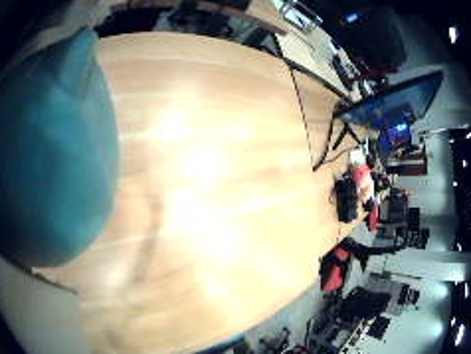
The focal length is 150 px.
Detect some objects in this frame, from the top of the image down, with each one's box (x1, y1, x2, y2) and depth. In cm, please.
1. black electronic device: [334, 176, 358, 223]; 52.4 cm
2. red office chair: [319, 245, 350, 295]; 92.1 cm

